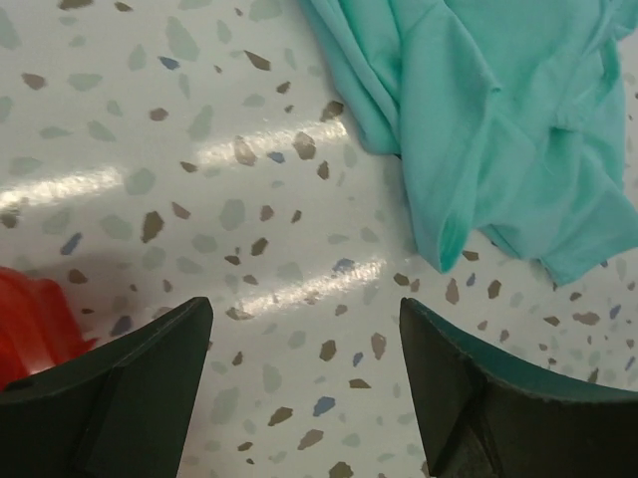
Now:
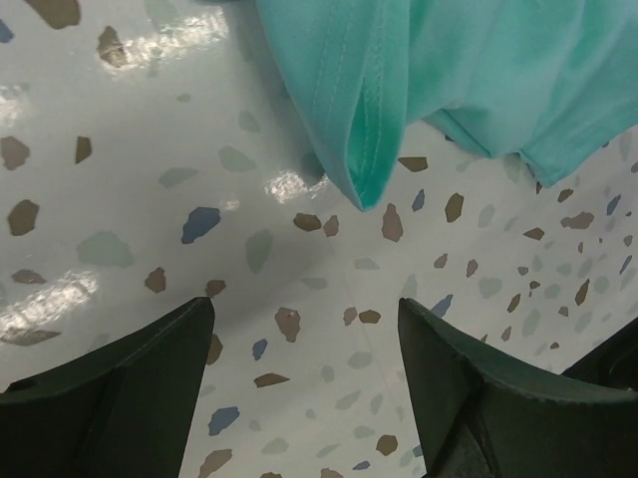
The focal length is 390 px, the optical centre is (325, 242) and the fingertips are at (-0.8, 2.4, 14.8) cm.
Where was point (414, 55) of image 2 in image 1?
[478, 193]
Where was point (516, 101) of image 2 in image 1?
[537, 226]
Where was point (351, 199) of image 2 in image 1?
[434, 266]
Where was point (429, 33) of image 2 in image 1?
[487, 184]
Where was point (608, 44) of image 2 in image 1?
[594, 202]
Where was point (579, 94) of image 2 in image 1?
[578, 228]
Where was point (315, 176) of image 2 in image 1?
[410, 252]
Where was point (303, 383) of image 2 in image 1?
[379, 393]
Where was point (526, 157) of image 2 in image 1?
[545, 263]
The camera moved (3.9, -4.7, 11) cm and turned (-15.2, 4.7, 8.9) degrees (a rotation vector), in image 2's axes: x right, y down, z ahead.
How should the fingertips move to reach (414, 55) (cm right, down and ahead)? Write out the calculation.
Same point in image 1: (478, 193)
Lens distortion: small
Corrected for the turn = (478, 193) rotated by (15.2, -4.7, -8.9) degrees = (435, 62)
Disparity in x = 435 − 414 = 21 px
Pixels from centre = 435 − 325 = 110 px
Depth = (focal length × move right − pixels from centre × move ahead) ÷ disparity = (390 × 3.9 − 110 × 11) ÷ 21 = (1521 − 1210) ÷ 21 = 311 ÷ 21 = 14.8 cm
Right of the camera = (x − centre x) × depth ÷ focal length = (414 − 325) × 14.8 ÷ 390 = 3.4 cm
Down from the camera = (y − centre y) × depth ÷ focal length = (55 − 242) × 14.8 ÷ 390 = -7.1 cm
Offset = (right, down, depth) − fingertips = (3.4, -7.1, 14.8) − (-0.8, 2.4, 14.8) = (4.2, -9.5, 0.0) cm
Between the fingers? no
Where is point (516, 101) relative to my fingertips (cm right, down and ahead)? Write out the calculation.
Same point in image 1: (537, 226)
Lens distortion: small, but the parallax is too slight for a reliable depth
Depth by eye ≈ 17.0 cm
Right of the camera = (x − centre x) × depth ÷ focal length = (516 − 325) × 17.0 ÷ 390 = 8.3 cm
Down from the camera = (y − centre y) × depth ÷ focal length = (101 − 242) × 17.0 ÷ 390 = -6.1 cm
Offset = (right, down, depth) − fingertips = (8.3, -6.1, 17.0) − (-0.8, 2.4, 14.8) = (9.1, -8.5, 2.2) cm
Between the fingers? no
